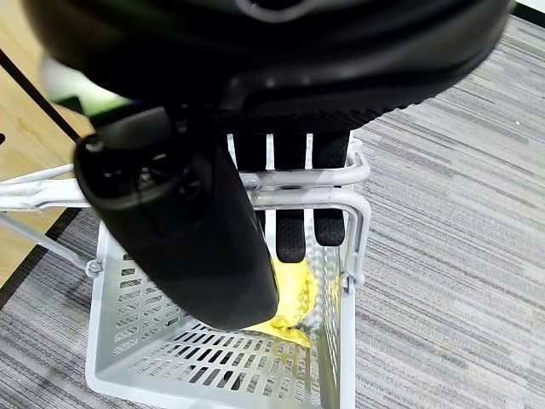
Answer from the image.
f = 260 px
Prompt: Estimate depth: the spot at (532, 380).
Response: approx. 54.7 cm

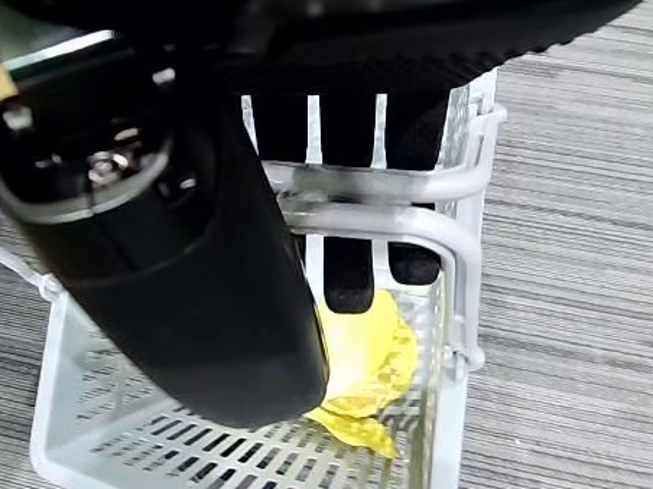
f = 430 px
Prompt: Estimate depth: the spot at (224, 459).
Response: approx. 32.4 cm

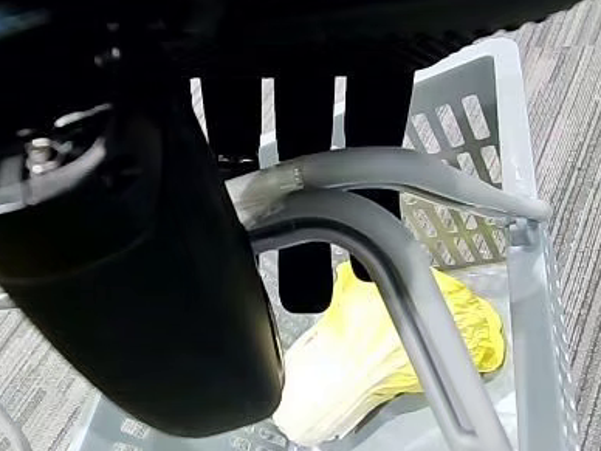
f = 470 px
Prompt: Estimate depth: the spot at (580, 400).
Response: approx. 57.9 cm

